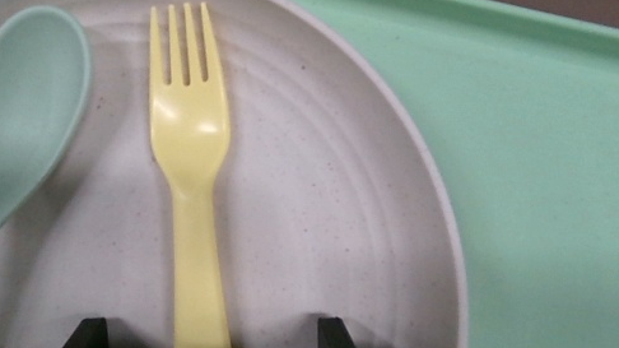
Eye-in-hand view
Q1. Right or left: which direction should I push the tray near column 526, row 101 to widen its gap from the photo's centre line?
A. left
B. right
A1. B

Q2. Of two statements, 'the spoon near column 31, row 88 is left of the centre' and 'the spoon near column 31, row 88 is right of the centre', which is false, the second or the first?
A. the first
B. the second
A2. B

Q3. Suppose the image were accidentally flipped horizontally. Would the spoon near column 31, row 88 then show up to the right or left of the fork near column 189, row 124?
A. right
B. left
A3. A

